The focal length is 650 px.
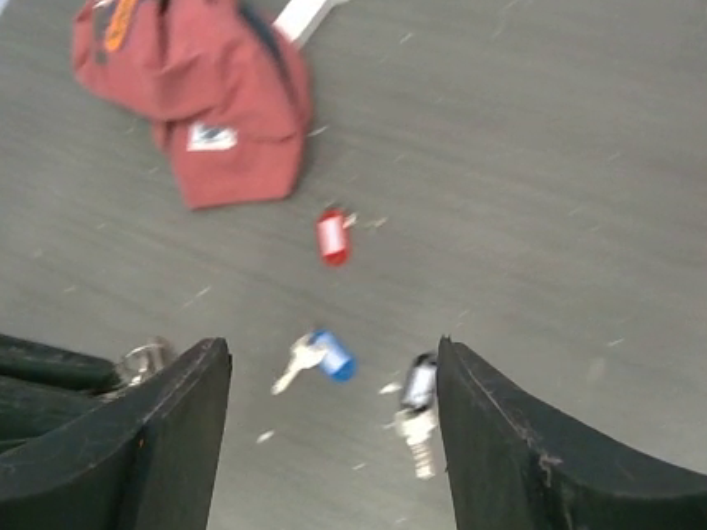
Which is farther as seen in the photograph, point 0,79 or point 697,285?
point 0,79

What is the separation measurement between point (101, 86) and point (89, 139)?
7.2 cm

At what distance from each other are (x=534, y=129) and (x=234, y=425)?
1.139 ft

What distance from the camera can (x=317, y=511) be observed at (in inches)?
19.02

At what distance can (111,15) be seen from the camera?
54.2 centimetres

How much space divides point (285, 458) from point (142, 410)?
1.390 ft

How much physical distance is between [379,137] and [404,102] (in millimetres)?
39

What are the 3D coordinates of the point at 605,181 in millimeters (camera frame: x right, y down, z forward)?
(200, -66, 517)

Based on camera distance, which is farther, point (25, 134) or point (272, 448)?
point (25, 134)

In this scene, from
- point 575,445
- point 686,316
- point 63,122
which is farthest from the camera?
point 63,122

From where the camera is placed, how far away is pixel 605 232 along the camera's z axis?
1.656 feet

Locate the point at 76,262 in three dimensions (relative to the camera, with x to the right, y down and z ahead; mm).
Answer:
(-259, -2, 598)

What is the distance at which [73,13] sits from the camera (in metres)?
0.70

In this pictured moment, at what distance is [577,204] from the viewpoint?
516mm

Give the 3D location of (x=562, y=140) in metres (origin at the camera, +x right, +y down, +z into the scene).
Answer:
(0.172, -0.102, 0.536)

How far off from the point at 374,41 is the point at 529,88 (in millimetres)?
150

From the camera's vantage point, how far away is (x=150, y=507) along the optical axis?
86mm

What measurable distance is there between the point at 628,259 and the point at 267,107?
306mm

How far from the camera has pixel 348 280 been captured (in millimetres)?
536

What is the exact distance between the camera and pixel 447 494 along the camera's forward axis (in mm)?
468

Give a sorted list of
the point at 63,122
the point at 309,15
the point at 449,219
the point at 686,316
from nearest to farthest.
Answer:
the point at 686,316, the point at 449,219, the point at 309,15, the point at 63,122

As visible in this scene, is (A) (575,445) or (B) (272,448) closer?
(A) (575,445)

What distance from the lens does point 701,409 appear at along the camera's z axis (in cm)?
45.1
